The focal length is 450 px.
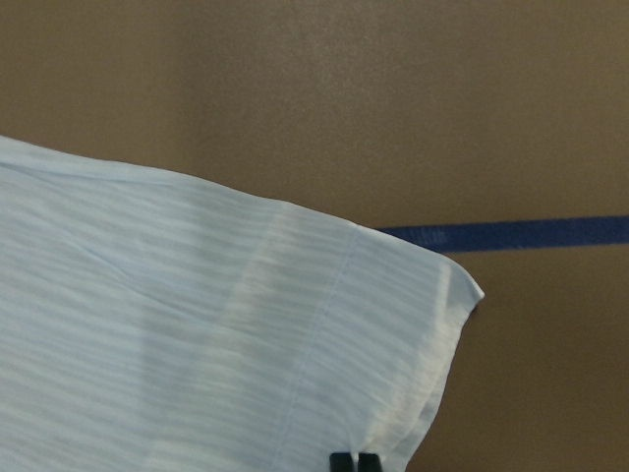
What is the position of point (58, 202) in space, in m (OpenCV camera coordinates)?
(-0.097, -0.012, 0.171)

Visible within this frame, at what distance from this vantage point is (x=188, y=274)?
0.166m

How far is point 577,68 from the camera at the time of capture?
0.558ft

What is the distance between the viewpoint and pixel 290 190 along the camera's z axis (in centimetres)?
16.9

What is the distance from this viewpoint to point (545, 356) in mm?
160

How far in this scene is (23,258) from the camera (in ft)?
0.554

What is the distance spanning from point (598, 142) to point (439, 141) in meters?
0.058

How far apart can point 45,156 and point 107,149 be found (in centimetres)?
2.4

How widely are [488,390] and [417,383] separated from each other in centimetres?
2.6

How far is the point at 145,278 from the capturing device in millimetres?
166

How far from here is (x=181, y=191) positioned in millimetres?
169

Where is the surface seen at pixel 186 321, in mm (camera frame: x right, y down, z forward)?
(-47, 31, 164)

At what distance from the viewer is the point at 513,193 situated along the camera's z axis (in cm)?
16.6

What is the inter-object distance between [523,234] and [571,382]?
5.4 cm

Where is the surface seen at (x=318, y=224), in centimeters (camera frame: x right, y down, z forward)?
(0.1, -0.4, 16.6)

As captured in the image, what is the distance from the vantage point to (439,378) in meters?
0.159

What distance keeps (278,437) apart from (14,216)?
0.127 meters
